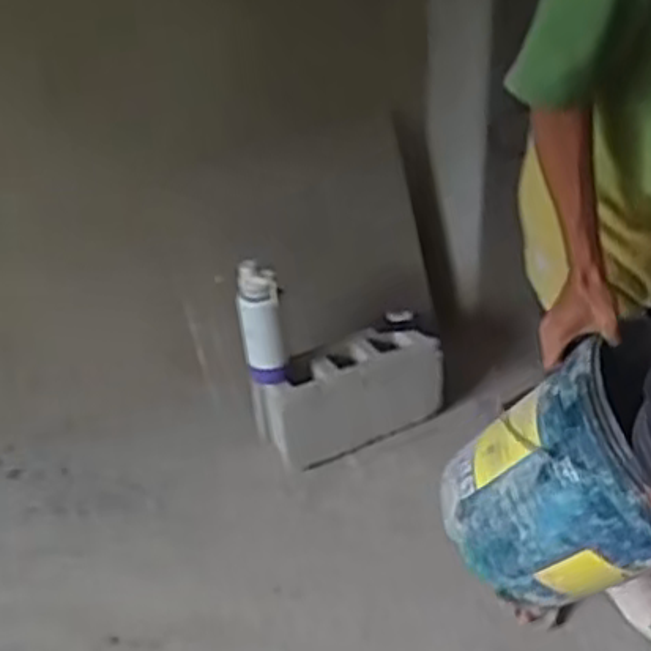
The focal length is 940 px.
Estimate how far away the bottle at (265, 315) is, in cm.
187.9
